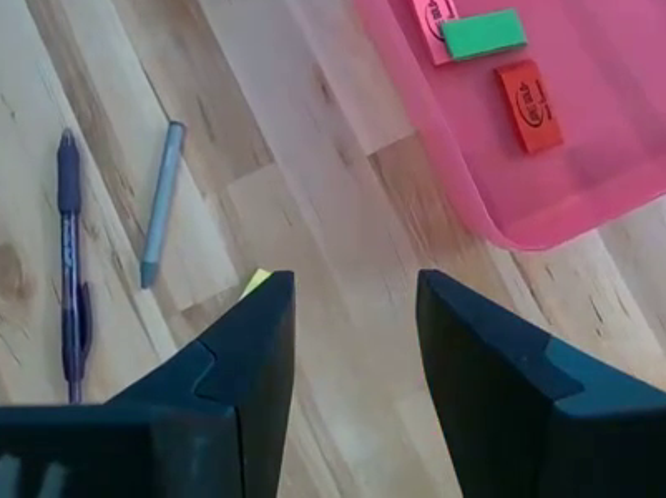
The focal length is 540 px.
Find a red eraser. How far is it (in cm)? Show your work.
Position in the image: (538, 130)
Endpoints: (516, 64), (544, 149)
Size in pixels = sqrt((544 - 516)^2 + (149 - 64)^2) = 89 px
True size ≈ 4.8 cm
Depth = focal length * true size / size in pixels = 540 * 4.8 / 89 = 29.1 cm
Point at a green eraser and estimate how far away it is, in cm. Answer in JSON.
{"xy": [487, 34], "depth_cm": 28.4}
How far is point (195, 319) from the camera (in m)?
0.28
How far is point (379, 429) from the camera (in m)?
0.27
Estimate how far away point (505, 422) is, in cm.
7.0
